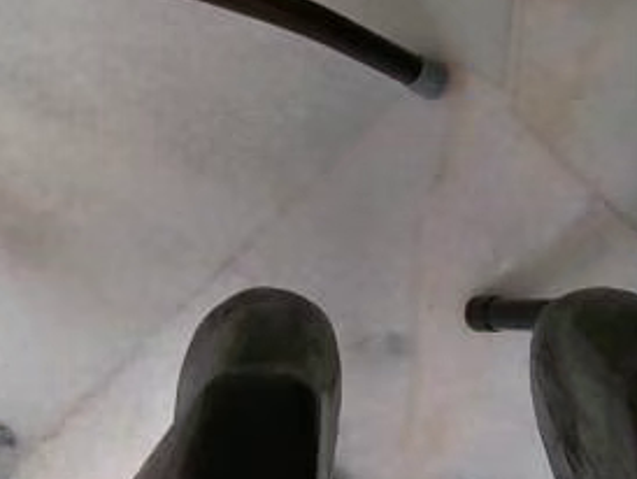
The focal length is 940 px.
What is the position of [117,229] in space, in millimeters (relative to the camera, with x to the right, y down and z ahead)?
(-134, -7, 632)

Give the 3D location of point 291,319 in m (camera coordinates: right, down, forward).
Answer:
(-0.003, 0.008, 0.099)

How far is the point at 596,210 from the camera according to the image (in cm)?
63.0

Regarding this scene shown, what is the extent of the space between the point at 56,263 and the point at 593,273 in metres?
0.358

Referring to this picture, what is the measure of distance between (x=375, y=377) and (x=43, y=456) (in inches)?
8.91

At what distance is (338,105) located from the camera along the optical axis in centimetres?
63.7

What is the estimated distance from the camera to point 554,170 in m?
0.632

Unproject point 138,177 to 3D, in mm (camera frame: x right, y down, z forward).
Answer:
(-120, -41, 634)

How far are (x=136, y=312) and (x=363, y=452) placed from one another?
17.7cm

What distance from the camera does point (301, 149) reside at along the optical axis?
635 millimetres

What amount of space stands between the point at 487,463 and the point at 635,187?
20.9 centimetres

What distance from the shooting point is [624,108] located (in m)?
0.633

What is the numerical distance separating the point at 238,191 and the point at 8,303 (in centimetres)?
17.0

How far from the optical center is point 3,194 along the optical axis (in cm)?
63.4

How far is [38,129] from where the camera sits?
63.6 centimetres

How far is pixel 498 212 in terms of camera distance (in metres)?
0.631

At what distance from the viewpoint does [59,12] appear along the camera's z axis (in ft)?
2.099

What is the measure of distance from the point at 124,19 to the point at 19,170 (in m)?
0.123
